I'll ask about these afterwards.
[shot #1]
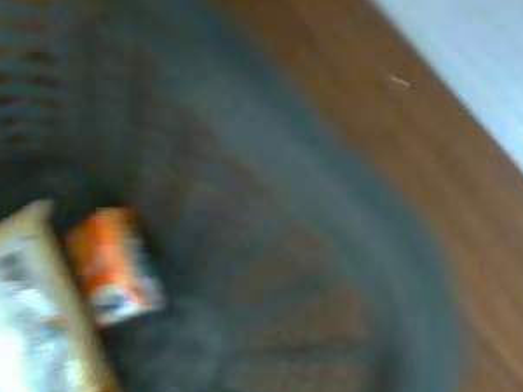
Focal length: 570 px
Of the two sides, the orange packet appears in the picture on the left.
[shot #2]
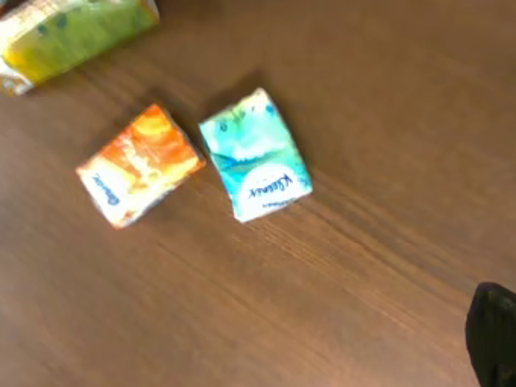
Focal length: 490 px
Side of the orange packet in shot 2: left.
